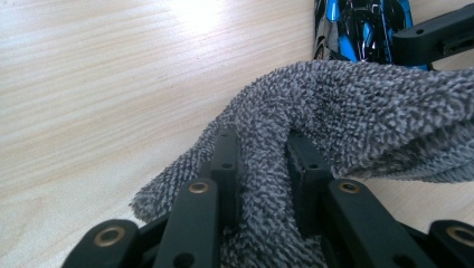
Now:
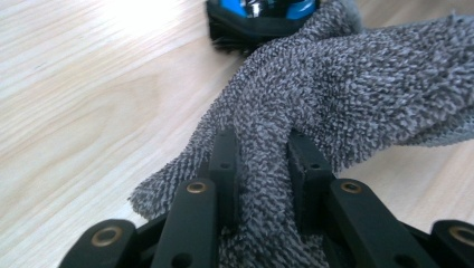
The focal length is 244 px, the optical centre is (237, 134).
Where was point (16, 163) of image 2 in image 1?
[130, 157]
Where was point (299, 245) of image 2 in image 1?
moved
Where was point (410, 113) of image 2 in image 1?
moved
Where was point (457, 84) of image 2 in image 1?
moved
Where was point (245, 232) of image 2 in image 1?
moved
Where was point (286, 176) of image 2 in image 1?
moved
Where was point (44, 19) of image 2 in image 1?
[169, 38]
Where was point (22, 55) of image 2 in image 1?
[149, 64]
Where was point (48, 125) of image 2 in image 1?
[161, 129]
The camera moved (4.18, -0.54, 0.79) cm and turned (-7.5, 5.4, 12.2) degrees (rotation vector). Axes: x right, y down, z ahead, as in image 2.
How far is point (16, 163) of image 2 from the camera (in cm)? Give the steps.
Match in image 1: (130, 157)
Lens distortion: small
Without the rotation = (130, 157) rotated by (7.5, -5.4, -12.2) degrees = (107, 151)
Shift in x = 107 - 16 = 91 px
Pixels from centre = 107 - 237 = -130 px
Depth = (focal length · move right - pixels from centre · move ahead) / shift = (244 · 4.18 - (-130) · 0.79) / 91 = (1019.92 - (-102.7)) / 91 = 1122.62 / 91 = 12.3 cm
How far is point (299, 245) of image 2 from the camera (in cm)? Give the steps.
Match in image 1: it moved, so can't triangulate
Estimated depth ≈ 7.5 cm
